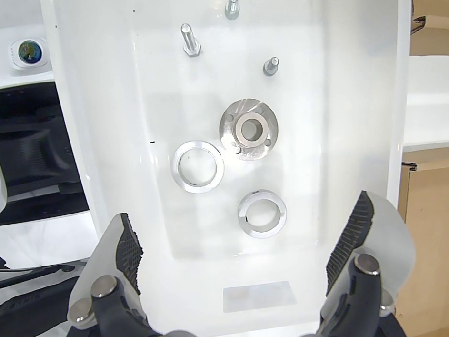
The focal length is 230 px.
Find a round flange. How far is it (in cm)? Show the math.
Location: (246, 115)
Endpoints: (248, 98), (248, 160)
Apparent span = 160 - 98 = 62 px
True span ≈ 5.8 cm
Depth = focal length · true span / apparent span = 230 · 5.8 / 62 = 21.5 cm
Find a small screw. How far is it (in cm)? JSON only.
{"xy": [231, 10], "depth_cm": 18.4}
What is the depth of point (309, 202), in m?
0.25
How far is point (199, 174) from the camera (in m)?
0.23
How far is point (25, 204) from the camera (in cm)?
62.0
